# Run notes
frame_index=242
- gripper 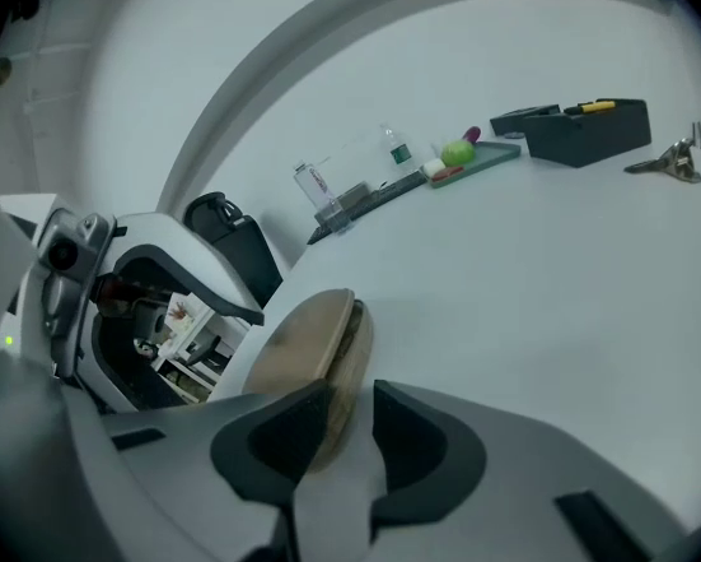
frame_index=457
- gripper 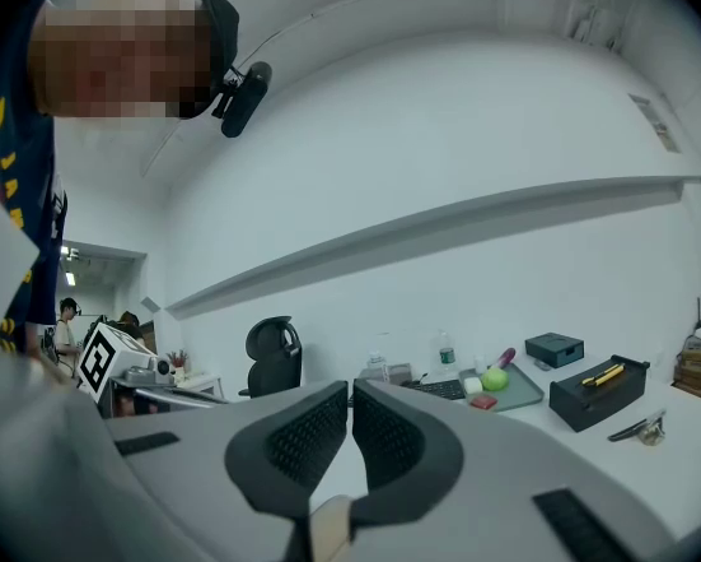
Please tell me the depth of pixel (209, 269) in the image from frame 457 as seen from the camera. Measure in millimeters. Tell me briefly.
I'd say 1337 mm.
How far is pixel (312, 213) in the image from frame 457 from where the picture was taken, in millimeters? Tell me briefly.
I'd say 999 mm.
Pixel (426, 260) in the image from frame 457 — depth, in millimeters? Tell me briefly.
899 mm from the camera.
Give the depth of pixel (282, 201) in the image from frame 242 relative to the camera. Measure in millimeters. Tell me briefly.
That's 913 mm.
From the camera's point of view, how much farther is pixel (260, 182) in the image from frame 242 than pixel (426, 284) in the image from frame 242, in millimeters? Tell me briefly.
Looks like 675 mm.
